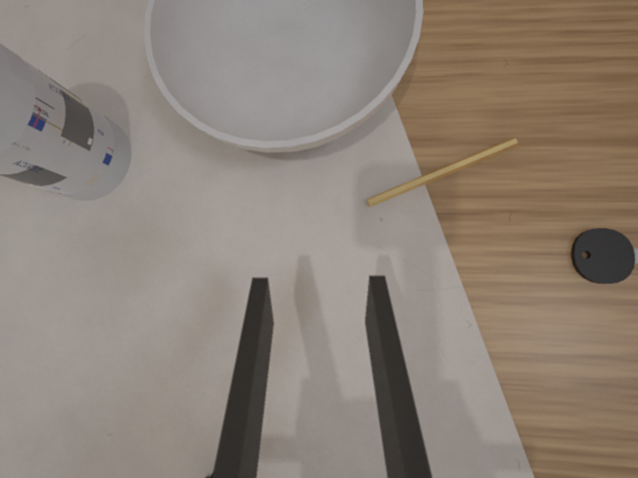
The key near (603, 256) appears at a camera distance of 17.5 centimetres.
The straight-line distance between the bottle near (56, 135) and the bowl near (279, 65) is 11.6 centimetres.
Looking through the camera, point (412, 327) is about 18.0 centimetres away.
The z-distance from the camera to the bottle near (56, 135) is 15.8 centimetres.
